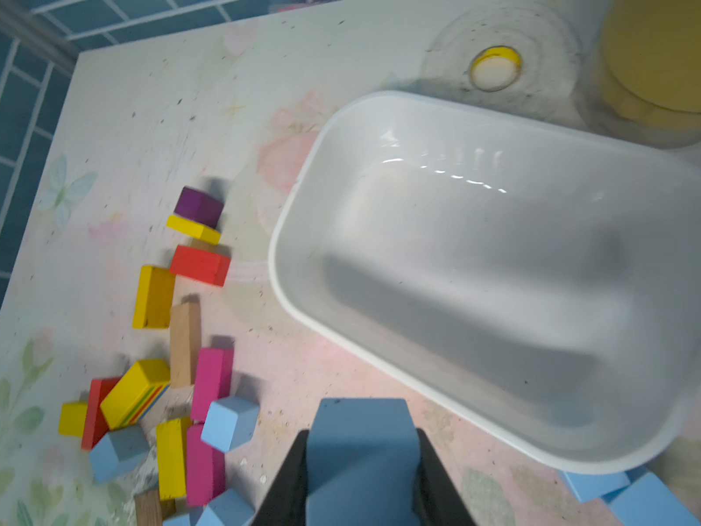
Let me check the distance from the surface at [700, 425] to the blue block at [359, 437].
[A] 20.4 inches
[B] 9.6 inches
[B] 9.6 inches
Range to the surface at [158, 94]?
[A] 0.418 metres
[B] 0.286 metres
[A] 0.418 metres
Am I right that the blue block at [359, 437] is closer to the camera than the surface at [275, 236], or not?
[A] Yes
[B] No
[A] Yes
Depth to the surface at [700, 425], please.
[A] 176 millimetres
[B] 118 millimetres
[A] 176 millimetres
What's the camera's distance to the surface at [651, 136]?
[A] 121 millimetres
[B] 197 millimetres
[B] 197 millimetres
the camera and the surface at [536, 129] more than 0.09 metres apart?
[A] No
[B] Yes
[B] Yes
